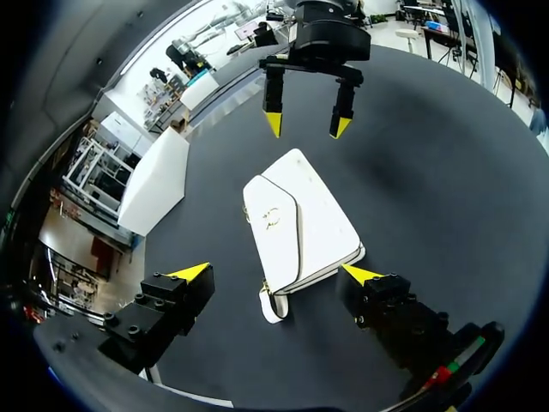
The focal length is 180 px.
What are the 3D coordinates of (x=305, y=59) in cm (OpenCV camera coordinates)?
(3.8, -17.6, 16.7)

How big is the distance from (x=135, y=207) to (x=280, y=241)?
0.56 metres

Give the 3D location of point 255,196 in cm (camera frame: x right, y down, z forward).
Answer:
(-3.1, -1.2, 30.0)

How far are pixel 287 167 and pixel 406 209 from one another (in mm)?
201

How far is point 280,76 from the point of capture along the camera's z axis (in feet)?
0.59

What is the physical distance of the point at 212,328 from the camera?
11.02 inches

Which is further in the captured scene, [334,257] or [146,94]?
[146,94]

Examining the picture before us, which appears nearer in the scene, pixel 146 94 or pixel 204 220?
pixel 204 220

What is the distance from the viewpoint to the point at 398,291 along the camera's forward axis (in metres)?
0.06

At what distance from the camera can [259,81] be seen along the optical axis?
2.529 ft

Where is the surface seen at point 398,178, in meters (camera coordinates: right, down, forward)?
(0.202, -0.043, 0.243)

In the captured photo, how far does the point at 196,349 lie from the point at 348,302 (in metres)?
0.38

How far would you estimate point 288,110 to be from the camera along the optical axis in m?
0.49

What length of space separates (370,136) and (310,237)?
0.803 feet

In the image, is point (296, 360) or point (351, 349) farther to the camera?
point (296, 360)

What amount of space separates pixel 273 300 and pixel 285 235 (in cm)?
9.1

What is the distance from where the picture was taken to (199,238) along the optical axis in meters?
0.42

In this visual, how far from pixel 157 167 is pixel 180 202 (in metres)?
0.14

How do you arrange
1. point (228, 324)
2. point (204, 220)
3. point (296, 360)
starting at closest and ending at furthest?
1. point (296, 360)
2. point (228, 324)
3. point (204, 220)

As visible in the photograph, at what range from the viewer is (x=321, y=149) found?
352mm

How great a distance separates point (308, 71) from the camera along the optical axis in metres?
0.18

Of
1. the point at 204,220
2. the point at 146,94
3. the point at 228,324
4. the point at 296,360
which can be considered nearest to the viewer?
the point at 296,360

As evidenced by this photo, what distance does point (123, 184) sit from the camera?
2629 millimetres
